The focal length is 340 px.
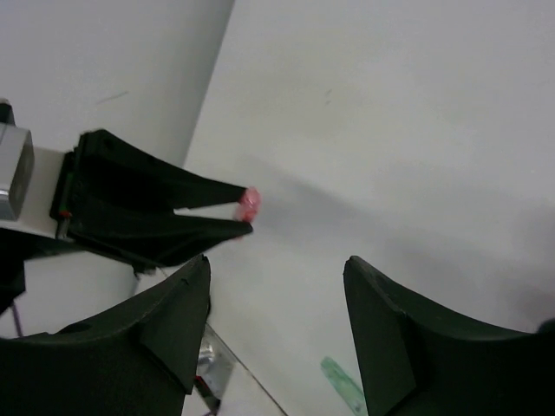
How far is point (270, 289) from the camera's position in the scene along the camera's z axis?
0.571 m

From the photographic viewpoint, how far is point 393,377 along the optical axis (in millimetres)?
88

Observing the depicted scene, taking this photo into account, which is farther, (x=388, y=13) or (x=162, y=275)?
(x=162, y=275)

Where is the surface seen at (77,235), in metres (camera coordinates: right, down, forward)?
(-0.126, 0.014, 0.207)

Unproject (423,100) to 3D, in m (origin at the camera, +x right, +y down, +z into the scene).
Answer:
(0.176, -0.141, 0.426)

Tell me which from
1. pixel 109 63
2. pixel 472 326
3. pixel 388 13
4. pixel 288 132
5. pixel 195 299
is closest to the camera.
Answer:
pixel 472 326

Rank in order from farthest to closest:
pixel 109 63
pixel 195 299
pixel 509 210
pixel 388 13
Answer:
pixel 109 63, pixel 388 13, pixel 509 210, pixel 195 299

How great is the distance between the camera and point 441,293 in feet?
1.269

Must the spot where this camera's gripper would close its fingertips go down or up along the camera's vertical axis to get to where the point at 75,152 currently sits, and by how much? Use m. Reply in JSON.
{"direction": "up", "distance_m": 0.062}

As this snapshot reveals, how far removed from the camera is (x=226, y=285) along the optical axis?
0.648 m

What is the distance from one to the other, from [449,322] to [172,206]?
0.248 meters

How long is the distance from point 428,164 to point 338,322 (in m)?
0.243

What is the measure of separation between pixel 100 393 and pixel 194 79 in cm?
85.5

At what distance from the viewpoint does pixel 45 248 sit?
0.851 ft

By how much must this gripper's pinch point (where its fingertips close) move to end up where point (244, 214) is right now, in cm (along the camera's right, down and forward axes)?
(-2.6, -2.0, 10.6)

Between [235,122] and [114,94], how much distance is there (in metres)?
0.276

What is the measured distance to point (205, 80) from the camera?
0.833 m

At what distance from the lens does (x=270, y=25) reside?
0.646 meters

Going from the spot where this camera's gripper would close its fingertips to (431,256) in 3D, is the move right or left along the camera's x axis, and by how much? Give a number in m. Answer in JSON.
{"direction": "right", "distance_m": 0.176}

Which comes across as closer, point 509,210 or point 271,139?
point 509,210

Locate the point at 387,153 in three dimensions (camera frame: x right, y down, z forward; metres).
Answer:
(0.137, -0.078, 0.452)

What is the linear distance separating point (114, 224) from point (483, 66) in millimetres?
412

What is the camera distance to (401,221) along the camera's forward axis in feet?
1.409

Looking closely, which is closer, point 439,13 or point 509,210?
point 509,210

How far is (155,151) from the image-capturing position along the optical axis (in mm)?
828

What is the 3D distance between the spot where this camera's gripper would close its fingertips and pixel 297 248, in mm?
393

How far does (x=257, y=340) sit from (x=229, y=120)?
431 mm
